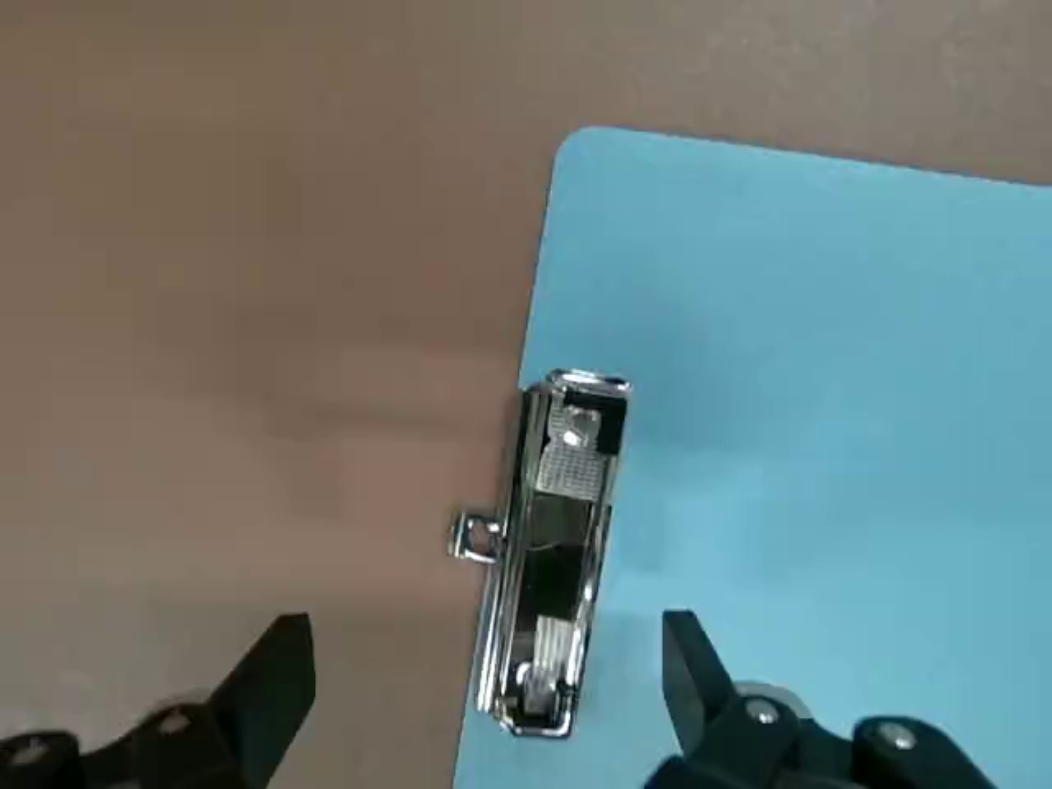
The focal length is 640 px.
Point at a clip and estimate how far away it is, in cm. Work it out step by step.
Position in the image: (554, 551)
Endpoints: (496, 722), (558, 371)
Apparent span = sqrt((558 - 496)^2 + (722 - 371)^2) = 356 px
True span: about 9.5 cm
Depth = focal length * true span / apparent span = 640 * 9.5 / 356 = 17.1 cm
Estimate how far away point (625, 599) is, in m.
0.17
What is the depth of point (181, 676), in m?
0.18
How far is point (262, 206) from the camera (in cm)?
16.7
